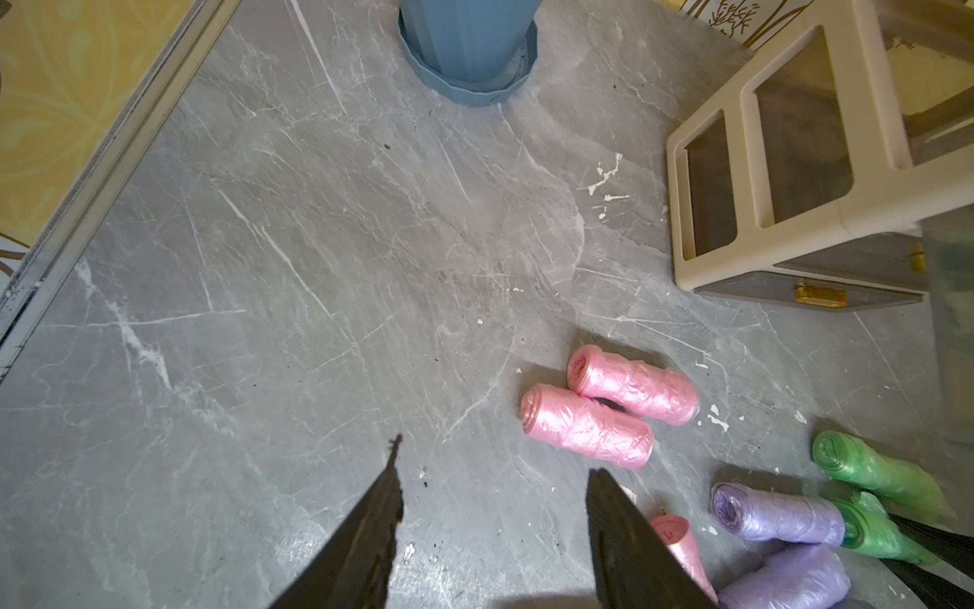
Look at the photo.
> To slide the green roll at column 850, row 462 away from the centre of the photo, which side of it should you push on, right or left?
left
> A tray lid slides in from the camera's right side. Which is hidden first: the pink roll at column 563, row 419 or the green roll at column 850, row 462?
the green roll
